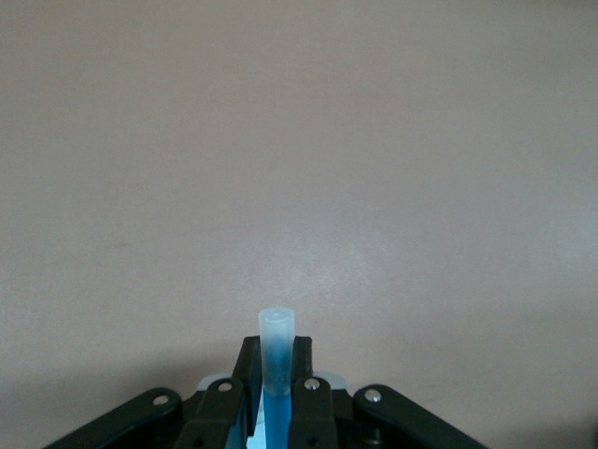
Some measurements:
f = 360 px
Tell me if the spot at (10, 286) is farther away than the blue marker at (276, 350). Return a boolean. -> true
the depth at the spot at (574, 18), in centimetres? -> 43.3 centimetres
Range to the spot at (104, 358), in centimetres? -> 27.2 centimetres
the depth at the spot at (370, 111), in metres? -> 0.360 metres
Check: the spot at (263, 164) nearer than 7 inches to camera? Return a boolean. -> false
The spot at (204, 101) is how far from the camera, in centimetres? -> 33.6 centimetres
